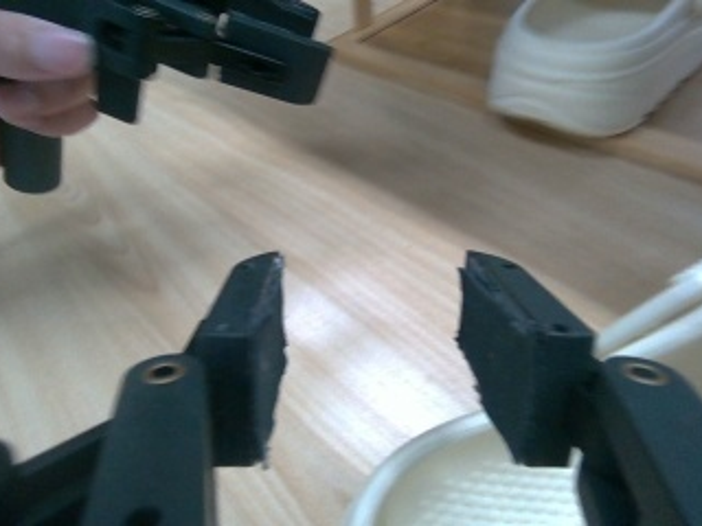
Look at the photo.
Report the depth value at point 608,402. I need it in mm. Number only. 66
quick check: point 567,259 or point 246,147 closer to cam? point 567,259
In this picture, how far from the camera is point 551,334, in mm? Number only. 72
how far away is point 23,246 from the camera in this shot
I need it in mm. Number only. 281
